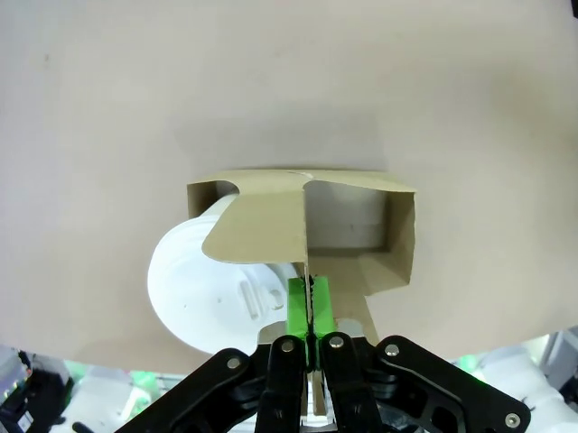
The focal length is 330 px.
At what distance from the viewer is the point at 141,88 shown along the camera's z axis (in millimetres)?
308

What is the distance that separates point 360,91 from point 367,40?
0.187 ft

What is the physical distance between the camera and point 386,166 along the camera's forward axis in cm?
32.4

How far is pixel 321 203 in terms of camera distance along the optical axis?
13.16 inches

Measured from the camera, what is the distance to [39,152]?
32.4 cm

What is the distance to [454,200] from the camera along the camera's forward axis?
12.98 inches

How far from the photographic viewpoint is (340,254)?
345 mm

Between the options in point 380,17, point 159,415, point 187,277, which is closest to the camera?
point 159,415

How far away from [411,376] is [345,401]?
2.3 cm

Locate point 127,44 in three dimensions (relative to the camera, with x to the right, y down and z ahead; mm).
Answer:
(-179, -196, 296)

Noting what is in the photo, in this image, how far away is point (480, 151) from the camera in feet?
1.037

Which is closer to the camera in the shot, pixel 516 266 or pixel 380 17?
pixel 380 17

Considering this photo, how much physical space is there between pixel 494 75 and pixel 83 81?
0.473m

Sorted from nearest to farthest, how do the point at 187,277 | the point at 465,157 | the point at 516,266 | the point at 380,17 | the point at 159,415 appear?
the point at 159,415
the point at 187,277
the point at 380,17
the point at 465,157
the point at 516,266

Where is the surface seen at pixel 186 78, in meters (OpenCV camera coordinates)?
(-0.106, -0.147, 0.306)

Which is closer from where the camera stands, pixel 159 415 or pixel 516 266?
pixel 159 415

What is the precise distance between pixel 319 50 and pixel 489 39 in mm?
205

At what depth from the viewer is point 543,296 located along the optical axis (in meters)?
0.357

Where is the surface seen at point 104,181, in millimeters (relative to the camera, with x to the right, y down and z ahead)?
(-211, -45, 332)

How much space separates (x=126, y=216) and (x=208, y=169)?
112 mm

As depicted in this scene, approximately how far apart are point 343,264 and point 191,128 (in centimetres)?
21.0

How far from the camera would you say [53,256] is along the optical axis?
356 millimetres

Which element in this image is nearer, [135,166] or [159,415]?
[159,415]
